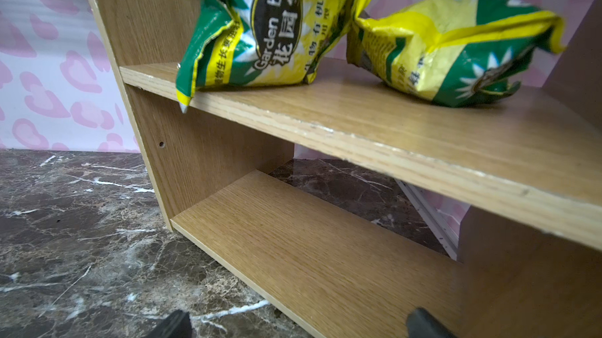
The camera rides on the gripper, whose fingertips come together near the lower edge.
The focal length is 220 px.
Question: What distance along the pointing axis separates the jaws from the yellow-and-green fertilizer bag at pixel 447,50?
Answer: 7.4 centimeters or so.

Question: does the gripper need to shift right to line up with the yellow-and-green fertilizer bag at pixel 447,50
Write 1 for yes and 0 for no.
Answer: 1

Question: Point the gripper at the yellow-and-green fertilizer bag at pixel 447,50: going by the camera picture, up or down?
Answer: Shift up.

